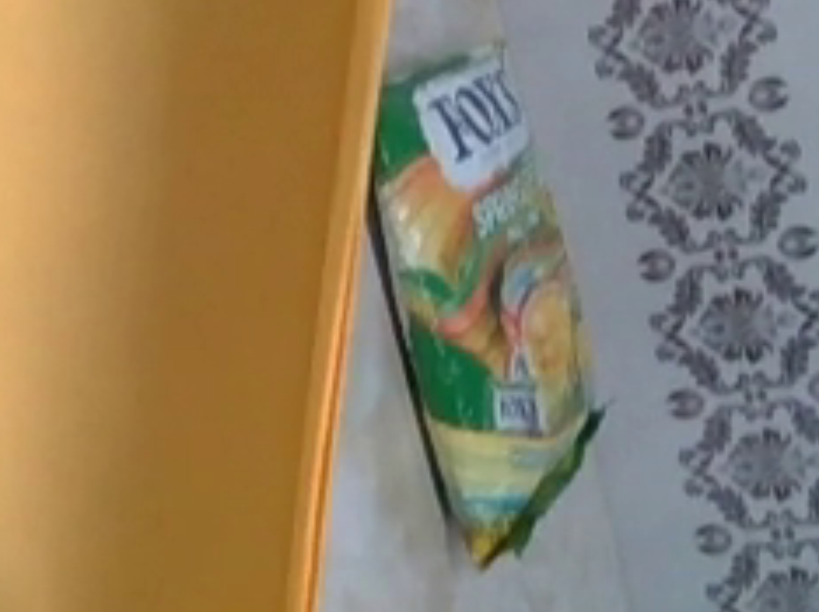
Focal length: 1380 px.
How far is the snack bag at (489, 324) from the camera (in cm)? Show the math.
True size ≈ 14.0 cm
Edge pixels: (426, 70), (538, 518)
Size in the image = √((538 − 426)² + (518 − 70)²) = 462 px
Distance from the camera = focal length × true size / size in the image = 1380 × 14.0 / 462 = 41.8 cm
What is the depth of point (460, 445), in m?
0.399
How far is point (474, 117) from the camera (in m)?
0.429
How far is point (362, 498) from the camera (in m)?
0.369
